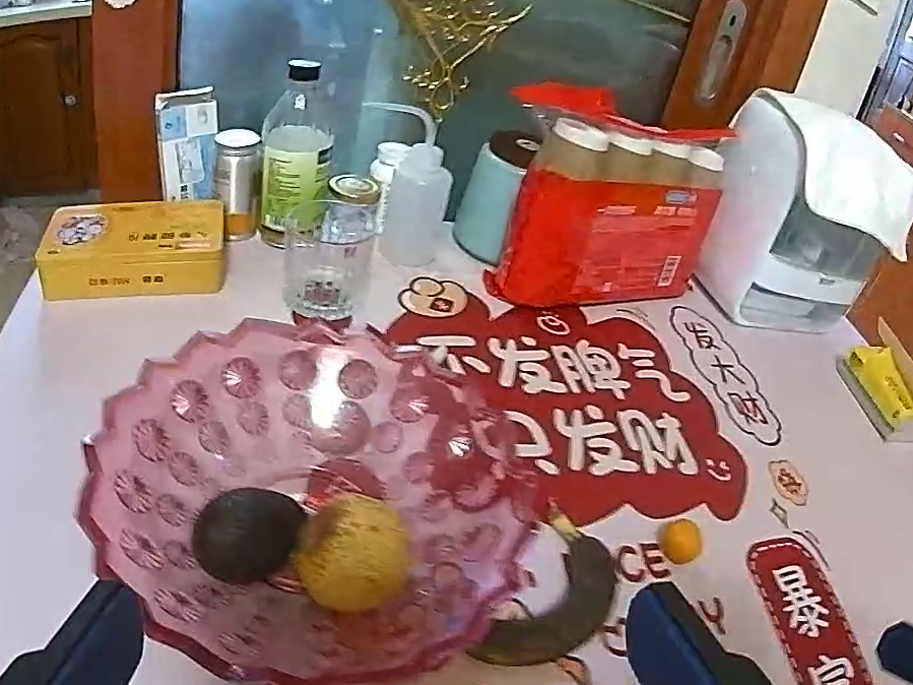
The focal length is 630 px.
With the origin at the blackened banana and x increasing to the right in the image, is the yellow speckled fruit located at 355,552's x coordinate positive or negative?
negative
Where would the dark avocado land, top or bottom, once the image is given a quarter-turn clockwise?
top
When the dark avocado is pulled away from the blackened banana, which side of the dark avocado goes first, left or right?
left
